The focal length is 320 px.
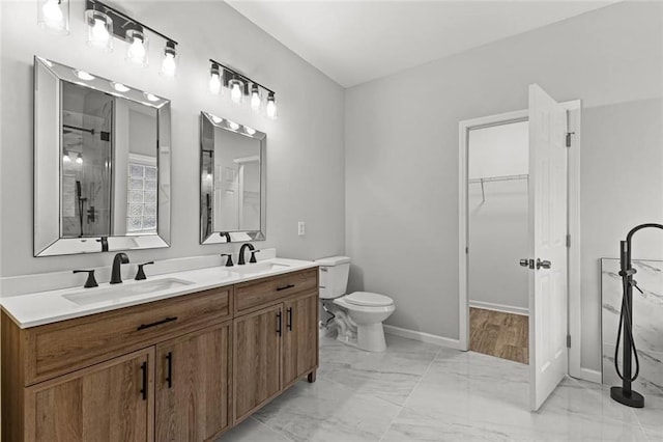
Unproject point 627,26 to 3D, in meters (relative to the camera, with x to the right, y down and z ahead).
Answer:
(2.02, -1.33, 2.18)

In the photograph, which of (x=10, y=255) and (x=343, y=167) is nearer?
(x=10, y=255)

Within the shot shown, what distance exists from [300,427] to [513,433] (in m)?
1.18

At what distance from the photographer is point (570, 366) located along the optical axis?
2.39 metres

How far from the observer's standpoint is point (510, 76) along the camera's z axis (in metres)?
2.65

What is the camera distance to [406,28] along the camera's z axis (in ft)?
8.34

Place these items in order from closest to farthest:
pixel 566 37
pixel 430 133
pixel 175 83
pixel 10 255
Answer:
pixel 10 255 → pixel 175 83 → pixel 566 37 → pixel 430 133

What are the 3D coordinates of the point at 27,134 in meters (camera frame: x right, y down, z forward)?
(-1.31, -0.37, 1.38)

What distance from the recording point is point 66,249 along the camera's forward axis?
1474 mm

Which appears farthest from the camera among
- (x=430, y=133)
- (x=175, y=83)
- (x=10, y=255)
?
(x=430, y=133)

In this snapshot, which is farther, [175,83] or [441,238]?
[441,238]

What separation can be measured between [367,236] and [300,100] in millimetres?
1523

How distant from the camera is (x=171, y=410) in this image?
1.39 m

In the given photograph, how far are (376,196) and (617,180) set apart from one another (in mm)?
1910

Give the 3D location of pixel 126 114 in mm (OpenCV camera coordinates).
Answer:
(-1085, -563, 1697)

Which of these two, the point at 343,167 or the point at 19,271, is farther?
the point at 343,167

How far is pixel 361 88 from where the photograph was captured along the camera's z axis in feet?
11.4

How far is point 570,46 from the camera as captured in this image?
2.38m

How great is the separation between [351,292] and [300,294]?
4.98 feet

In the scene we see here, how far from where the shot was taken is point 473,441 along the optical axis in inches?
66.9

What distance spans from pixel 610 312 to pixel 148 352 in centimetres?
287

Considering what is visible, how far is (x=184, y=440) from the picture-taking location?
1433 millimetres

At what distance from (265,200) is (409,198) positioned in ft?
4.76
